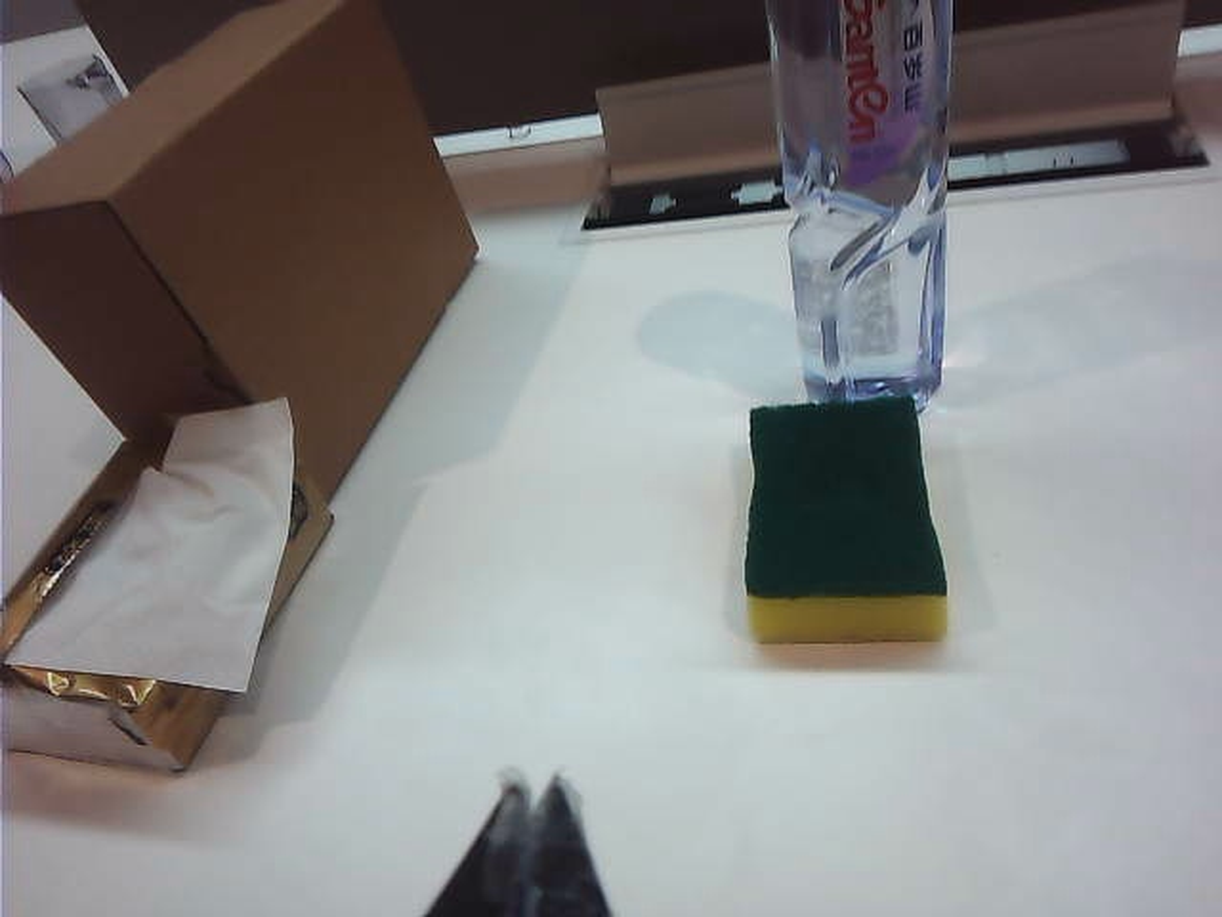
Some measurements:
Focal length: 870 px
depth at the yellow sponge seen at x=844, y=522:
12.9in
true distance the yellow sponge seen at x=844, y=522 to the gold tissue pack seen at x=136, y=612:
10.8in
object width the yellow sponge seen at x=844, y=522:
2.6in
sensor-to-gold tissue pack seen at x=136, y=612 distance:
13.2in
